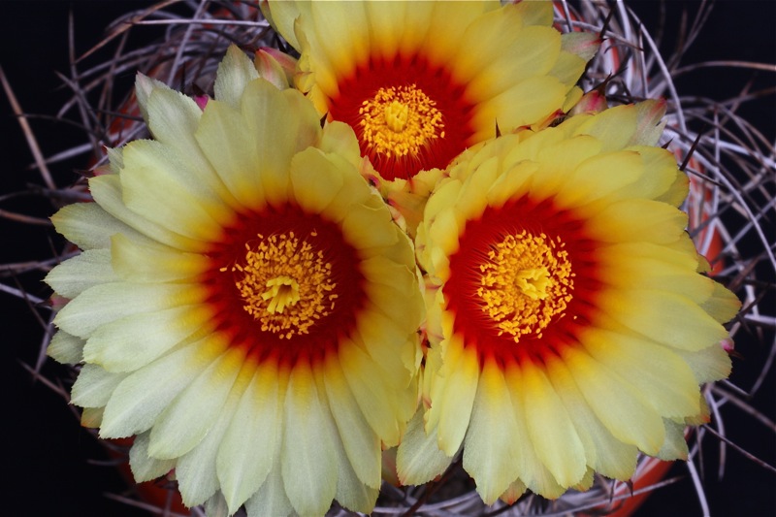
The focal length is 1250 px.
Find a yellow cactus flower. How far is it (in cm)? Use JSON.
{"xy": [563, 310], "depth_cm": 22.9}
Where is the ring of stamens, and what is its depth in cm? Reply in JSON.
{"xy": [526, 283], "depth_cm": 22.4}
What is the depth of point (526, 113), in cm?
21.1
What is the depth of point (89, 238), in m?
0.208
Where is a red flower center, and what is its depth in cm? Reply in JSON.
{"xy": [522, 281], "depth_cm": 22.5}
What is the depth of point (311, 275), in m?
0.226
